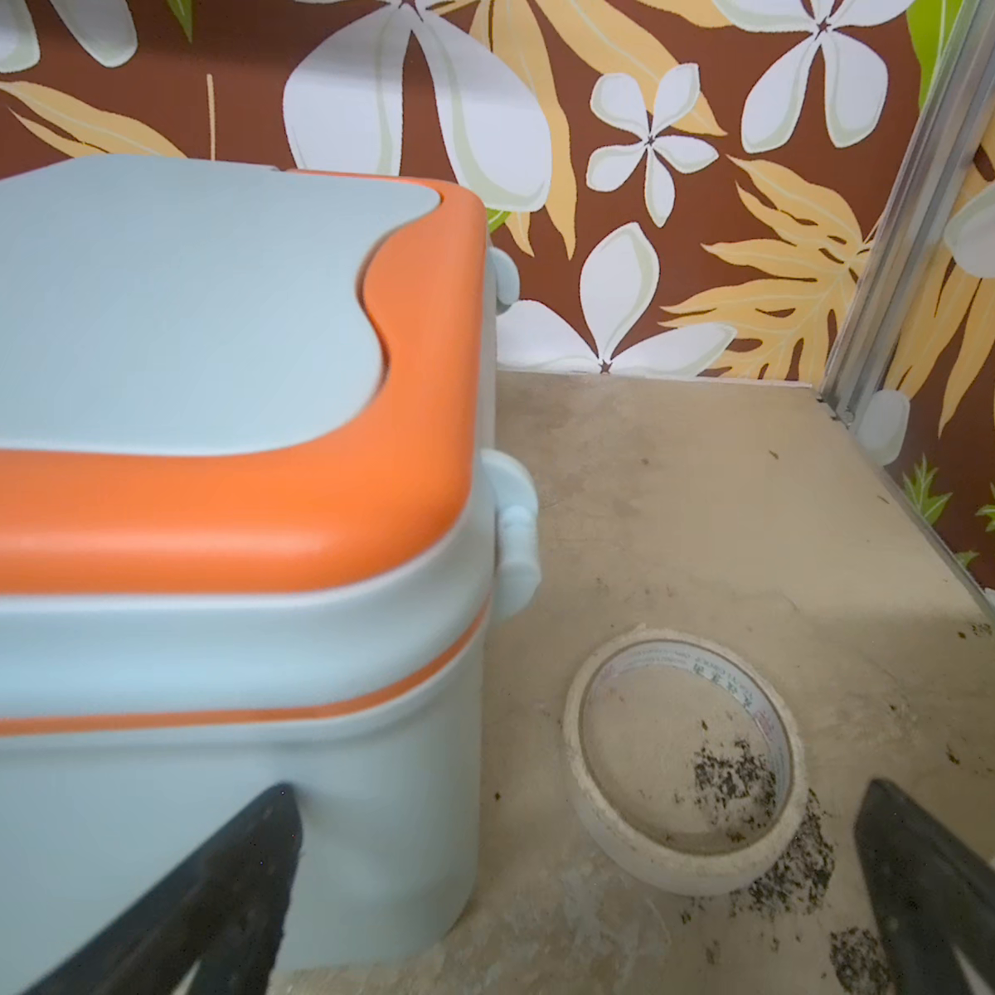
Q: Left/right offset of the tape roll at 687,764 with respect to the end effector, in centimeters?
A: right: 4.3
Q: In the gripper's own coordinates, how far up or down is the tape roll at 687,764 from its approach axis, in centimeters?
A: down: 9.4
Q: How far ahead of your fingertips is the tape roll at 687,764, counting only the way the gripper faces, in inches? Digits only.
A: 3.4
